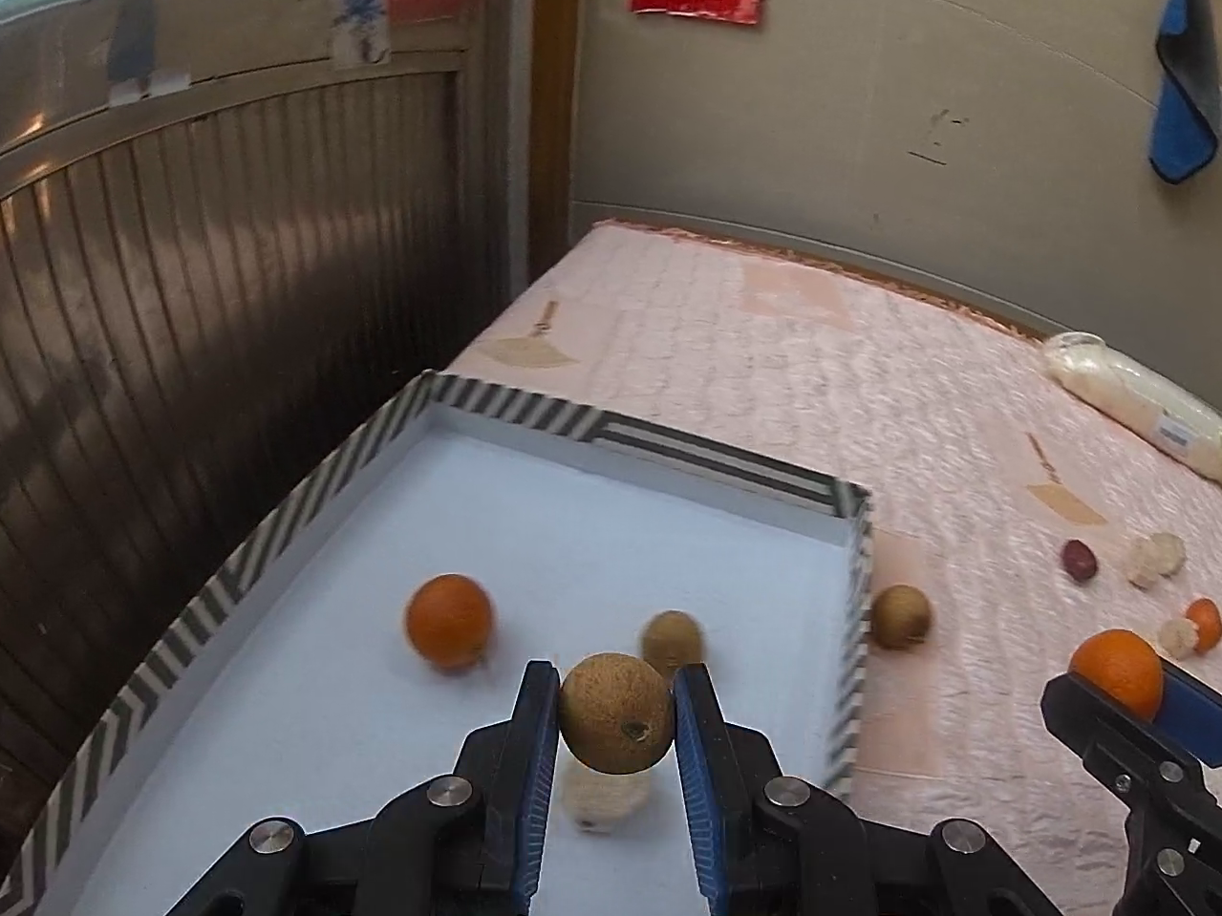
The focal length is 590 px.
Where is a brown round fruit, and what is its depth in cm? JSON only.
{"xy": [617, 705], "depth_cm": 11.1}
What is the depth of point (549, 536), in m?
0.26
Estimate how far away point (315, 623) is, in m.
0.21
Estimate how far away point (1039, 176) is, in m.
0.50
